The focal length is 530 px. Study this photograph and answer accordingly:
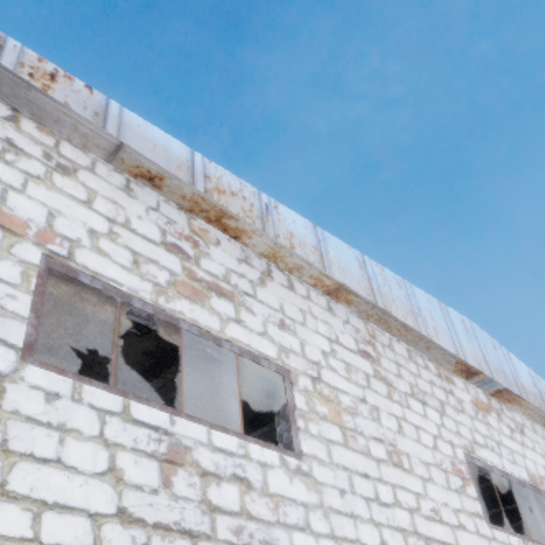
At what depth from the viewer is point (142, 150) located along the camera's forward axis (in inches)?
212

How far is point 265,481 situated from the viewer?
444 centimetres

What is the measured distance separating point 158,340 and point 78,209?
3.84m

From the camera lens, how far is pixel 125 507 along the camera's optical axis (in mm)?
3283

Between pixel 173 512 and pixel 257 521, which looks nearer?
pixel 173 512

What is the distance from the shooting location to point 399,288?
852 centimetres

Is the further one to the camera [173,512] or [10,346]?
[173,512]

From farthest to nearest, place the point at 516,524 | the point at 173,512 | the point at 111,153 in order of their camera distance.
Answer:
the point at 516,524, the point at 111,153, the point at 173,512

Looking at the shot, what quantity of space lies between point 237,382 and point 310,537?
5125mm

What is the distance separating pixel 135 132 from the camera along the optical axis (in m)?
5.48

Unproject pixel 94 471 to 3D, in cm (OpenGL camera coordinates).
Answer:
(-119, -134, -326)

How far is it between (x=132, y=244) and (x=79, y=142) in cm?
117

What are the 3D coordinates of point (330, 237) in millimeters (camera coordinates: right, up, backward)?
(729, 431, -7659)

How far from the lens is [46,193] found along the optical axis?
4457mm

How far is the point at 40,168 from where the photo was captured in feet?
15.0

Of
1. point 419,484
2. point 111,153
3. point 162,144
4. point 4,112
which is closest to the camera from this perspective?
point 4,112

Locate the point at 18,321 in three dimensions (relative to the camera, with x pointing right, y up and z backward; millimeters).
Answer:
(-1804, -338, -3498)

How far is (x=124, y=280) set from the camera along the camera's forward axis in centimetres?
456

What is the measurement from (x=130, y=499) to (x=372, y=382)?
4.19 m

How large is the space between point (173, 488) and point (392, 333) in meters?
5.11

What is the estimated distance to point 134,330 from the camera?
7.80 m

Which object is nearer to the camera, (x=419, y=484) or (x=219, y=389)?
(x=419, y=484)

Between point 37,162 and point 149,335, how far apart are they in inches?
154
